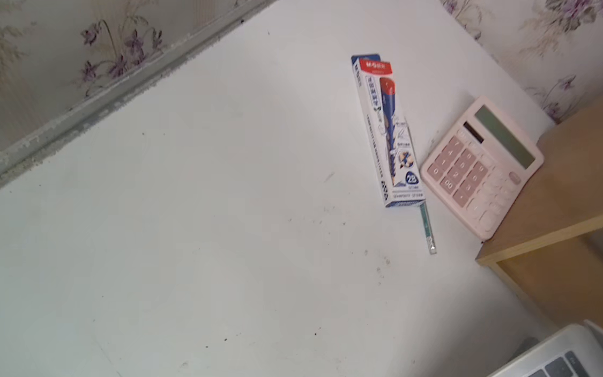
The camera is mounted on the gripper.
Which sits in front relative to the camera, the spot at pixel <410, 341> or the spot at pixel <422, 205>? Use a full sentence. Between the spot at pixel <410, 341> and the spot at pixel <422, 205>, the lens is nearest to the spot at pixel <410, 341>.
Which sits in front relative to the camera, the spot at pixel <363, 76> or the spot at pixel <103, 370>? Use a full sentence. Between the spot at pixel <363, 76> and the spot at pixel <103, 370>, the lens is nearest to the spot at pixel <103, 370>.
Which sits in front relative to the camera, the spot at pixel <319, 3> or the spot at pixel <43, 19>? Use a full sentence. Between the spot at pixel <319, 3> and the spot at pixel <43, 19>, the lens is nearest to the spot at pixel <43, 19>.
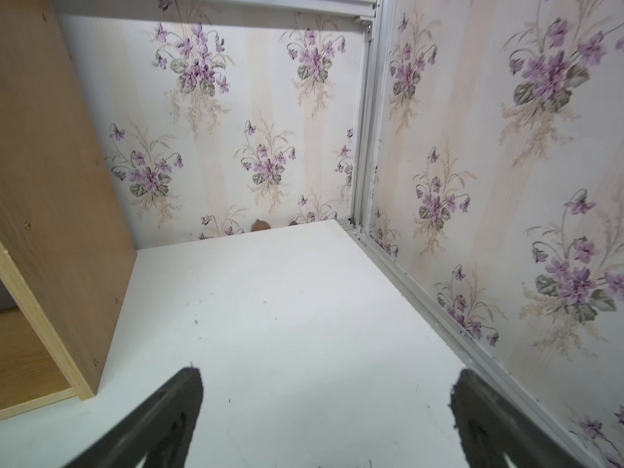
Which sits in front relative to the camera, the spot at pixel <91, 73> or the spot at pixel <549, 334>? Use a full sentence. Between the spot at pixel <91, 73> and the spot at pixel <549, 334>, the lens is nearest to the spot at pixel <549, 334>.
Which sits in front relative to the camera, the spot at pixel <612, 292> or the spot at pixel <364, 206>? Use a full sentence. Between the spot at pixel <612, 292> and the spot at pixel <364, 206>, the lens is nearest to the spot at pixel <612, 292>.
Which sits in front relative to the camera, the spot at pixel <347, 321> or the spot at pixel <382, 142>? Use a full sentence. Between the spot at pixel <347, 321> and the spot at pixel <382, 142>, the lens is nearest to the spot at pixel <347, 321>.
